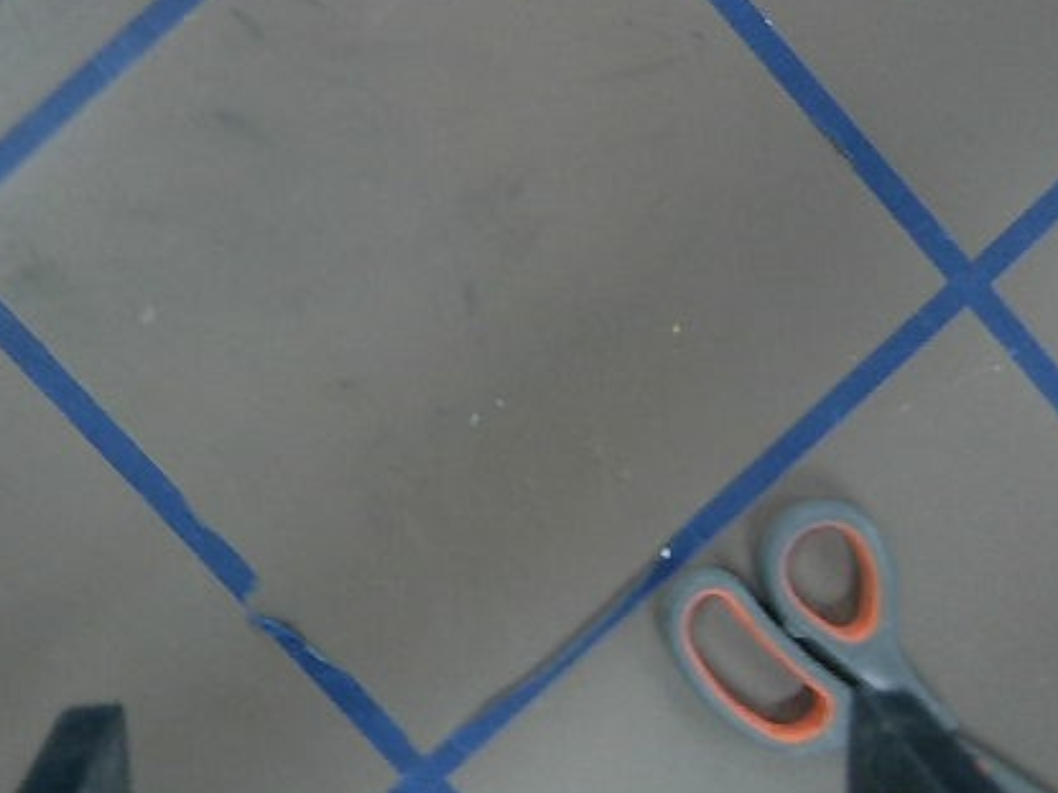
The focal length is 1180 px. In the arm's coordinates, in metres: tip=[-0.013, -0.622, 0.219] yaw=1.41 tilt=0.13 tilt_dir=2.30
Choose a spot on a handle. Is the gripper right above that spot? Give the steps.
Handle: pixel (814, 725)
Going straight down, the gripper lands at: (381, 474)
Gap right in the image ~ 0.140 m
Gap up in the image ~ -0.086 m
Image right, in the arm's axes = (cos(yaw), sin(yaw)) = (cos(1.41), sin(1.41)) = (0.160, 0.987)
Image up, in the arm's axes = (-sin(yaw), cos(yaw)) = (-0.987, 0.160)
Move = gap right * image right + gap up * image up = 0.140 * (0.160, 0.987) + (-0.086) * (-0.987, 0.160) = (0.107, 0.124) m
Target = tip + move = (-0.013, -0.622) + (0.107, 0.124) = (0.094, -0.498) m
Distance to move = sqrt(0.107**2 + 0.124**2) = 0.164 m
Lined up (within 0.02 m)? 0.164 >= 0.02, so no
